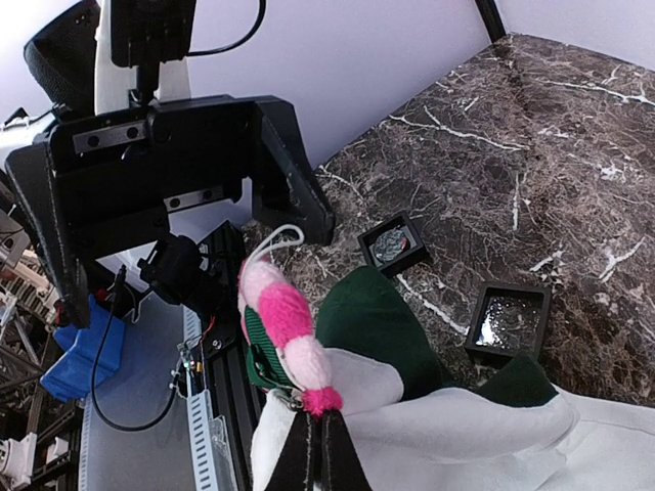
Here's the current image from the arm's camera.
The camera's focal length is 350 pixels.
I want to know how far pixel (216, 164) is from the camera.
The camera is separated from pixel (216, 164) by 7.0 inches.
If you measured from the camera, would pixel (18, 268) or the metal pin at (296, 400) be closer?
From the camera's viewpoint, the closer of pixel (18, 268) and the metal pin at (296, 400) is the metal pin at (296, 400).
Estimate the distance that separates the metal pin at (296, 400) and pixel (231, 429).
From the metal pin at (296, 400) to pixel (231, 429) it is 13.9 inches.
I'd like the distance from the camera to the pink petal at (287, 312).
The camera is separated from the pink petal at (287, 312) by 3.7 inches.
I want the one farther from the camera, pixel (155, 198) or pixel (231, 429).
Between pixel (155, 198) and pixel (231, 429), the greater distance from the camera belongs to pixel (231, 429).
